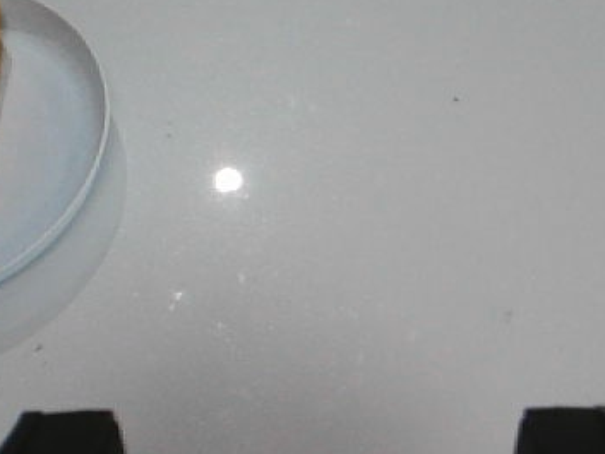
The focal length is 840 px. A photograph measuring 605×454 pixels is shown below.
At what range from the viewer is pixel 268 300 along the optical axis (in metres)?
0.36

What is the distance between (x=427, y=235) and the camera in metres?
0.38

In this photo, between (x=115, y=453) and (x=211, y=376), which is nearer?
(x=115, y=453)

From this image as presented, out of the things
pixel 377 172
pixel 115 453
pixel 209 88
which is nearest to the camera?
pixel 115 453

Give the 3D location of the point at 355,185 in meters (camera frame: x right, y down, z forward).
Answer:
(0.025, -0.019, 0.392)

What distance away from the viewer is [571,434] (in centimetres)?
10.3

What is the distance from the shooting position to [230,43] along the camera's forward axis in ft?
1.44

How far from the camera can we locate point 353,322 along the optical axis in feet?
1.18

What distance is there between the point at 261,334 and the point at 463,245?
0.322 ft

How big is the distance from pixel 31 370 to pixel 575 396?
0.735 feet

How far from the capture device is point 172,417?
0.34 metres

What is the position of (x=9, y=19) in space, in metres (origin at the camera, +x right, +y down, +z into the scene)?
(-0.152, -0.107, 0.442)

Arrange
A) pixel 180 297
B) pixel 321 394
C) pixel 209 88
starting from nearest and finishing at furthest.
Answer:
pixel 321 394 < pixel 180 297 < pixel 209 88

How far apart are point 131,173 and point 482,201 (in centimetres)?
16.4

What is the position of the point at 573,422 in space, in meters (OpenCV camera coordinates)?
(0.034, 0.024, 0.105)

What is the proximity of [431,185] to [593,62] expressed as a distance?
0.11 meters

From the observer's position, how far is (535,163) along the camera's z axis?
1.295 ft

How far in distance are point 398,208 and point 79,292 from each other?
0.15 meters

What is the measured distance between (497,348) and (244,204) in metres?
0.13

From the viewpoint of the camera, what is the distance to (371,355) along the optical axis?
35.2 cm

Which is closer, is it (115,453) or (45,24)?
(115,453)

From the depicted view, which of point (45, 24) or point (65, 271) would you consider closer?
point (65, 271)

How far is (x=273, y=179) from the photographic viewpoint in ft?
1.30
